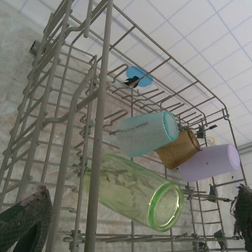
For the fingertips to be even with the lavender tumbler seen at (208, 161), the arm must advance thirty-two centimetres.
Relative to my fingers, the lavender tumbler seen at (208, 161) is on my right.
The gap from the gripper tips to the teal tumbler seen at (142, 135) is around twenty-seven centimetres.
The side of the gripper that the light green translucent plastic tumbler seen at (131, 190) is on is the left.
To be level with the light green translucent plastic tumbler seen at (131, 190), the gripper must still advance thirteen centimetres.
